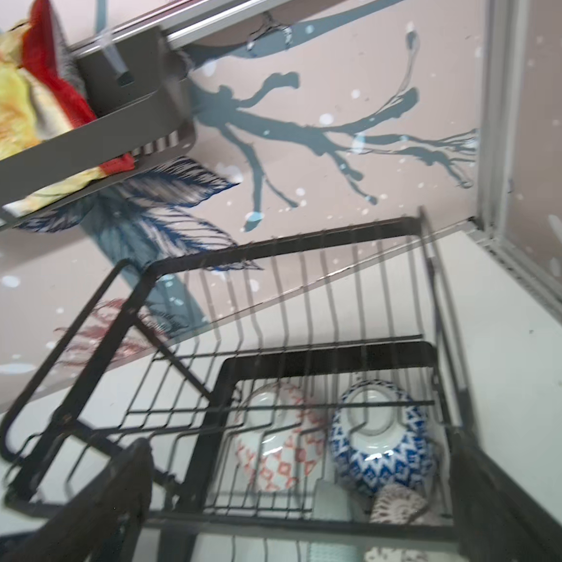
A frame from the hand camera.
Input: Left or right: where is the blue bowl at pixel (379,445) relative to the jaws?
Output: right
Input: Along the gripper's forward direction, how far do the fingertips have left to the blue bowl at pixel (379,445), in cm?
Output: 14.9 centimeters
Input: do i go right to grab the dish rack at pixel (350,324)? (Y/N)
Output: Y
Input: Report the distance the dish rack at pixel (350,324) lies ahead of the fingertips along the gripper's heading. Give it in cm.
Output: 37.0 centimeters
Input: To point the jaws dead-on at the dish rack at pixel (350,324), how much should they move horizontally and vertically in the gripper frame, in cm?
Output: 7.6 centimeters to the right / 22.3 centimeters down
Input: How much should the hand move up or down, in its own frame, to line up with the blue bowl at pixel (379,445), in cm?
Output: 19.8 centimeters down
